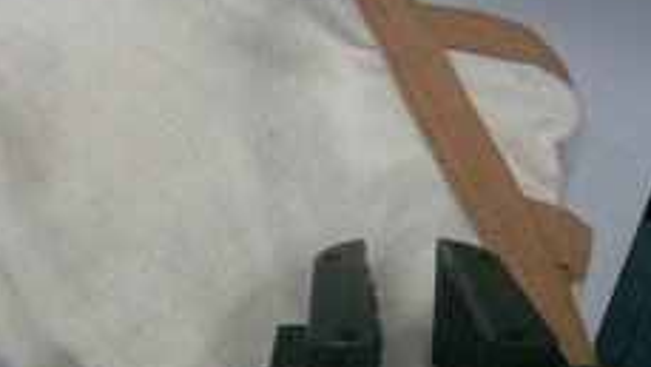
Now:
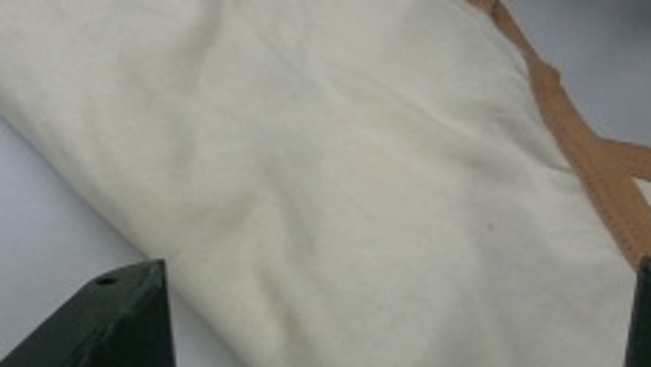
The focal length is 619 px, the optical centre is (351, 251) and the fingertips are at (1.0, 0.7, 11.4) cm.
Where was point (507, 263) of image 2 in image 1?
[292, 177]
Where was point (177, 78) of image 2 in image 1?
out of view
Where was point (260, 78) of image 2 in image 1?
out of view
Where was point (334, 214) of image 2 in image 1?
[75, 132]
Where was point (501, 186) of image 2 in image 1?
[291, 76]
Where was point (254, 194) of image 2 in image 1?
out of view
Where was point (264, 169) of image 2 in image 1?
out of view
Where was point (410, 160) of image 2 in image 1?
[178, 53]
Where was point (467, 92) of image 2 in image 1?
out of view
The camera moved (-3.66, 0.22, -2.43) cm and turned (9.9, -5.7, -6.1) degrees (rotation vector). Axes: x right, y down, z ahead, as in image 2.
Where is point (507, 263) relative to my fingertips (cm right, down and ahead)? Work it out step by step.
Same point in image 1: (292, 177)
Lens distortion: small
Without the rotation = (292, 177) rotated by (-9.9, 5.7, 6.1) degrees = (356, 282)
Shift in x = 356 − 507 = -151 px
Pixels from centre = 356 − 351 = 5 px
Depth = (focal length × move right − pixels from centre × move ahead) ÷ shift = (619 × (-3.66) − 5 × (-2.43)) ÷ (-151) = (-2265.54 − (-12.15)) ÷ (-151) = -2253.39 ÷ (-151) = 14.9 cm
Right of the camera = (x − centre x) × depth ÷ focal length = (507 − 351) × 14.9 ÷ 619 = 3.8 cm
Down from the camera = (y − centre y) × depth ÷ focal length = (263 − 251) × 14.9 ÷ 619 = 0.3 cm
Offset = (right, down, depth) − fingertips = (3.8, 0.3, 14.9) − (1.0, 0.7, 11.4) = (2.8, -0.4, 3.5) cm
Would closing now pinch that exact spot? no
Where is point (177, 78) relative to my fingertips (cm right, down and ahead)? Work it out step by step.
Same point in image 1: out of view, so can't triangulate
Depth ≈ 16.8 cm
Right of the camera = (x − centre x) × depth ÷ focal length = (177 − 351) × 16.8 ÷ 619 = -4.7 cm
Down from the camera = (y − centre y) × depth ÷ focal length = (78 − 251) × 16.8 ÷ 619 = -4.7 cm
Offset = (right, down, depth) − fingertips = (-4.7, -4.7, 16.8) − (1.0, 0.7, 11.4) = (-5.7, -5.4, 5.4) cm
Would closing now pinch that exact spot? no
